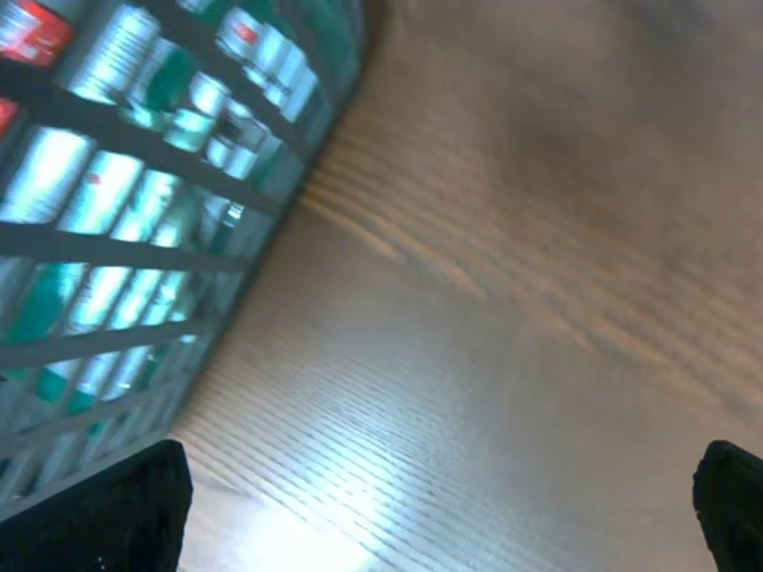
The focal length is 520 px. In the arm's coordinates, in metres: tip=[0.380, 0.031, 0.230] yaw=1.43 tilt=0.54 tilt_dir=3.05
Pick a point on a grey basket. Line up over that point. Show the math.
Grey basket: pixel (104, 294)
Going straight down, the gripper lands at: (454, 368)
Offset right in the image ~ -0.125 m
Offset up in the image ~ 0.037 m
Image right, in the arm's axes = (cos(yaw), sin(yaw)) = (cos(1.43), sin(1.43)) = (0.140, 0.990)
Image up, in the arm's axes = (-sin(yaw), cos(yaw)) = (-0.990, 0.140)
Move = offset right * image right + offset up * image up = -0.125 * (0.140, 0.990) + 0.037 * (-0.990, 0.140) = (-0.054, -0.119) m
Goal = tip + move = (0.380, 0.031) + (-0.054, -0.119) = (0.326, -0.088) m
Distance to move = sqrt((-0.054)**2 + (-0.119)**2) = 0.131 m
Lined up before the move (within 0.02 m)? 0.131 >= 0.02, so no
